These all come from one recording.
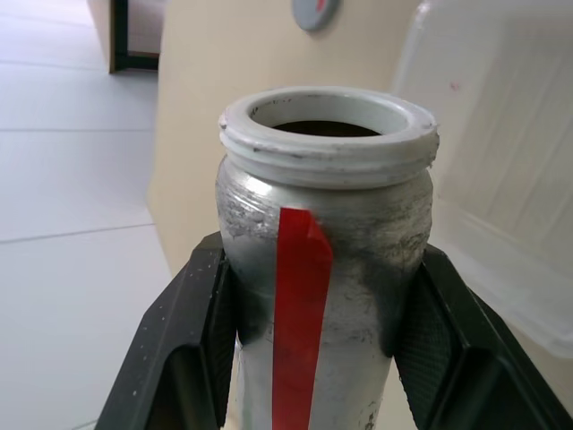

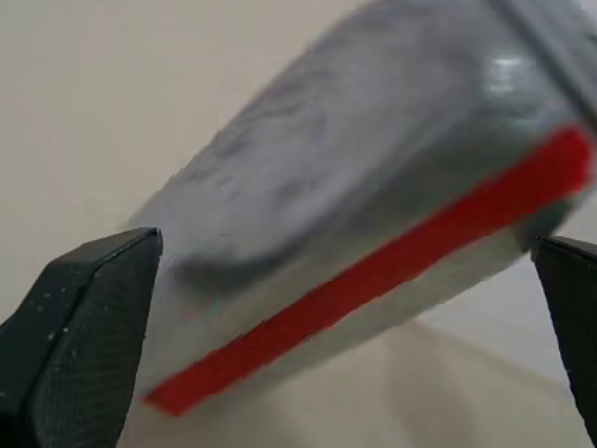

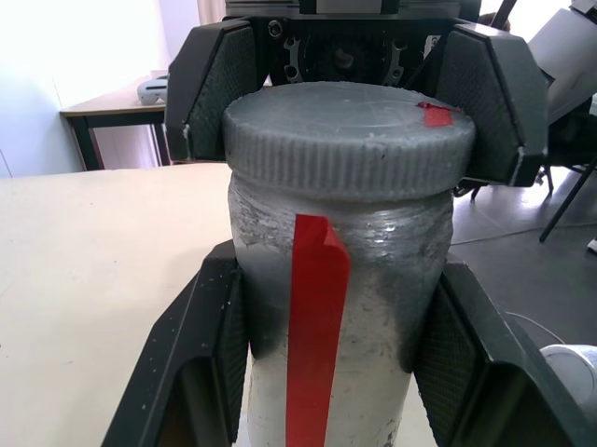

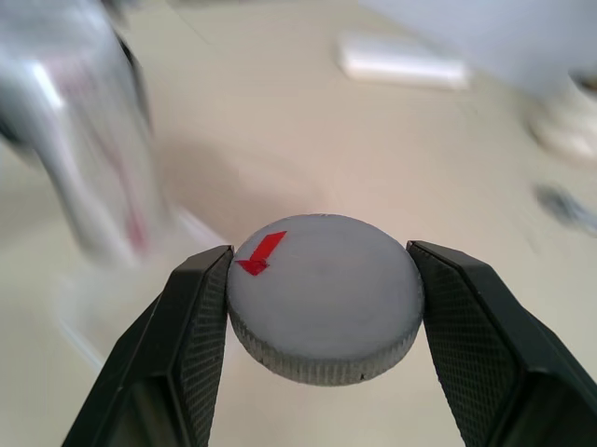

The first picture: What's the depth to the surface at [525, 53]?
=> 16.6 centimetres
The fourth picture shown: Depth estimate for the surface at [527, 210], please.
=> 37.5 centimetres
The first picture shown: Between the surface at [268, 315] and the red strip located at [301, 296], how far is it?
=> 1.0 centimetres
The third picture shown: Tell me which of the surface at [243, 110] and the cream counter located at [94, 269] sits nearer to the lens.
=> The surface at [243, 110]
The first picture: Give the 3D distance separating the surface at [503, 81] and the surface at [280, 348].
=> 17.9 centimetres
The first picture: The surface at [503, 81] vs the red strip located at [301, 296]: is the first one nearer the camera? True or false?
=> False
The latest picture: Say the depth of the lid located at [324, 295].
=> 8.5 centimetres
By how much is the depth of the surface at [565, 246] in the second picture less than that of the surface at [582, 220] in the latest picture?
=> 28.3 centimetres
